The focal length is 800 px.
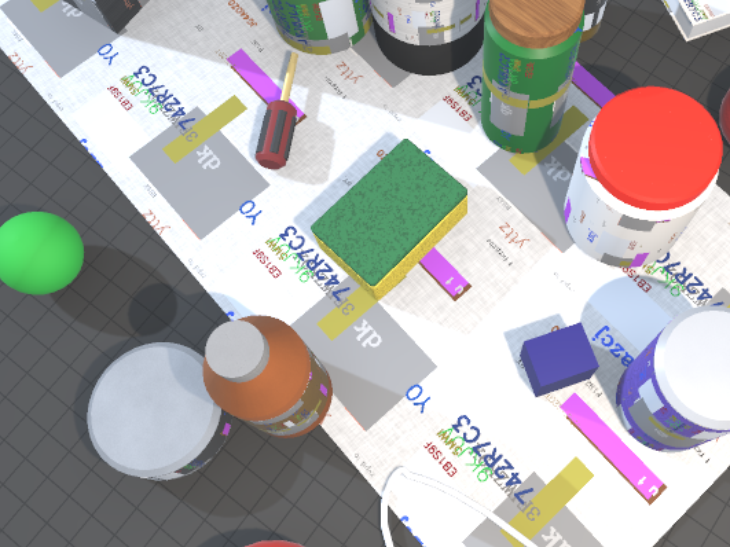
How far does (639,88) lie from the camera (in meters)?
0.465

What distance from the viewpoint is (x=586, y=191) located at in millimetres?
482

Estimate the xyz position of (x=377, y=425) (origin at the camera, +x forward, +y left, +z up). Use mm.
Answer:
(534, -9, -100)

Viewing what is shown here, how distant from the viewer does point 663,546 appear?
0.491m

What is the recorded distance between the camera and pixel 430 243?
1.826 ft

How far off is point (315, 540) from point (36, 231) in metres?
0.271

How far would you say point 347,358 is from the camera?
55.1 centimetres

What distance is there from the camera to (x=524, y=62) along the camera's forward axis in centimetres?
46.7

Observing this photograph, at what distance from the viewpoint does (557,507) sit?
50.4cm

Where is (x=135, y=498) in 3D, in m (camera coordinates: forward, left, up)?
(0.542, 0.147, -0.145)

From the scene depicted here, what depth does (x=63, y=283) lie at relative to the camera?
1.868 feet
